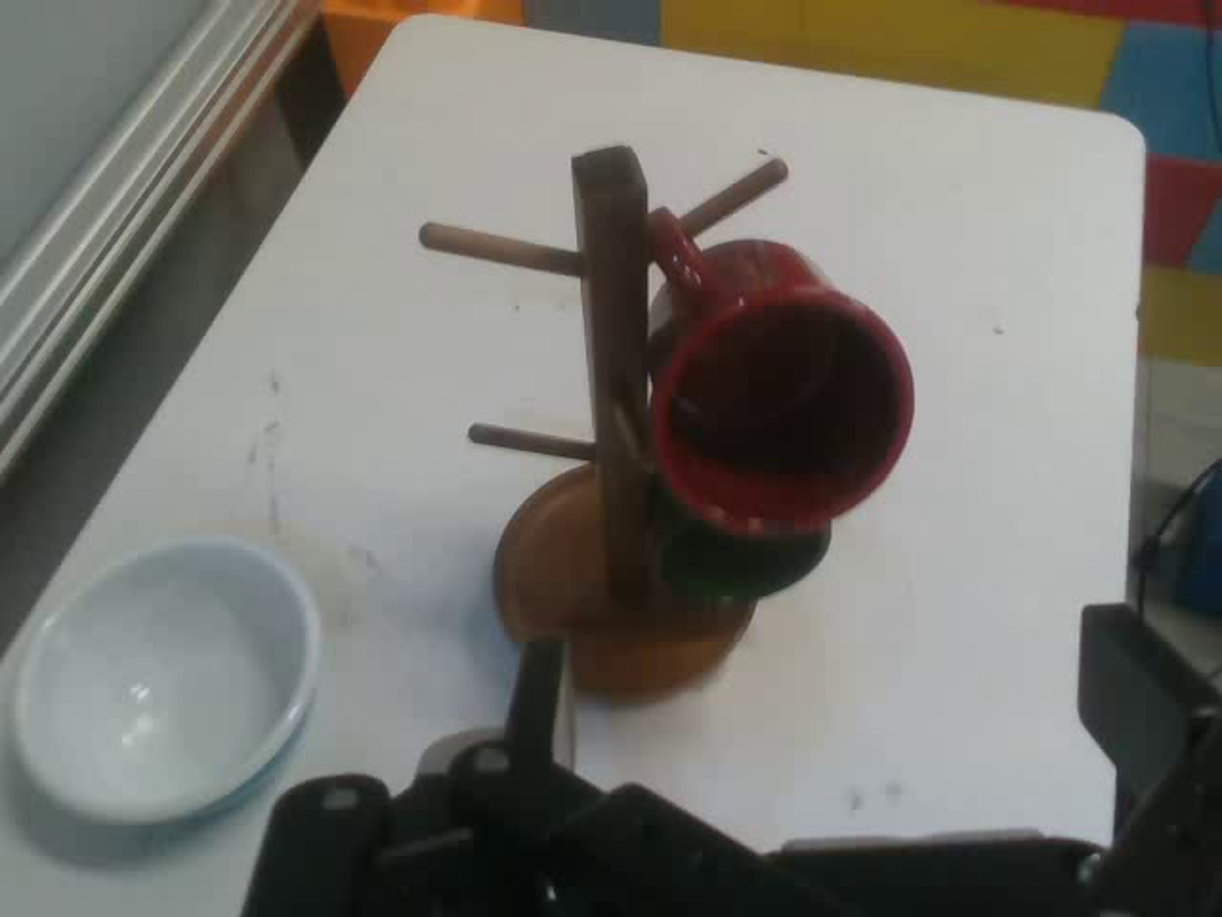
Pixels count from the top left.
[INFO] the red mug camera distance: 50.4 cm.
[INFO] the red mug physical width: 9.6 cm.
